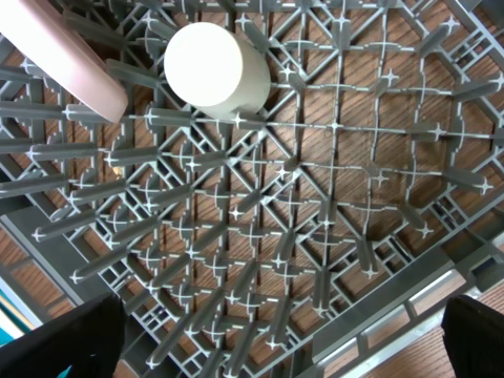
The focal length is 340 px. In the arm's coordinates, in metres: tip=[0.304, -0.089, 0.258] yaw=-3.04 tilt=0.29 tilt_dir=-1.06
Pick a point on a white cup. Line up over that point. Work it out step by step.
White cup: at (217, 75)
Where the gripper would land: (315, 182)
Offset right in the picture ~ -0.066 m
Offset up in the picture ~ 0.088 m
Picture right, in the arm's axes = (cos(yaw), sin(yaw)) = (cos(-3.04), sin(-3.04)) = (-0.995, -0.101)
Picture up, in the arm's axes = (-sin(yaw), cos(yaw)) = (0.101, -0.995)
Move = offset right * picture right + offset up * picture up = -0.066 * (-0.995, -0.101) + 0.088 * (0.101, -0.995) = (0.075, -0.081) m
New position = tip + move = (0.304, -0.089) + (0.075, -0.081) = (0.379, -0.170) m
Distance to move = sqrt(0.075**2 + (-0.081)**2) = 0.110 m
Lined up to begin with (within 0.02 m)? 0.110 >= 0.02, so no
